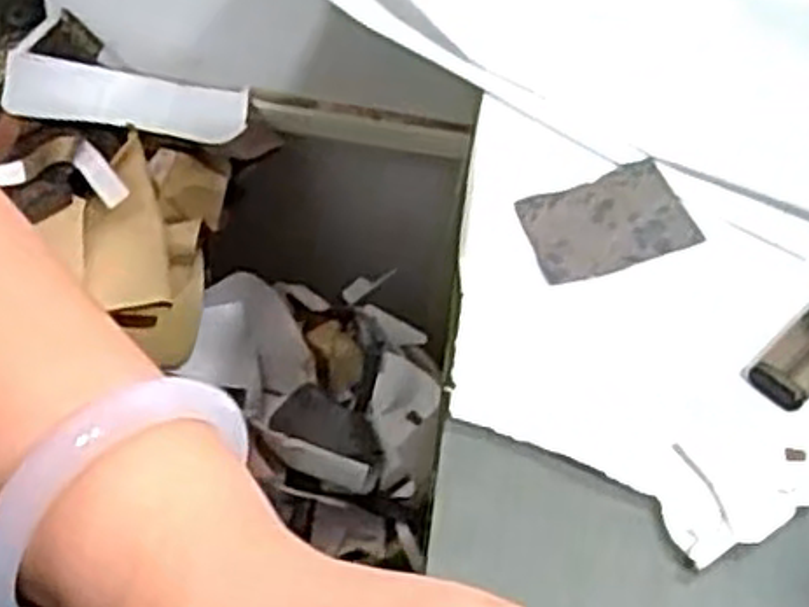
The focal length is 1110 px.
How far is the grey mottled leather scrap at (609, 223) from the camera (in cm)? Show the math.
Edges: (530, 249), (680, 199)
Physical span ≈ 6.5 cm
Span in the image = √((680 - 530)² + (249 - 199)²) = 158 px
Distance from the camera = focal length × physical span / span in the image = 1110 × 6.5 / 158 = 45.7 cm
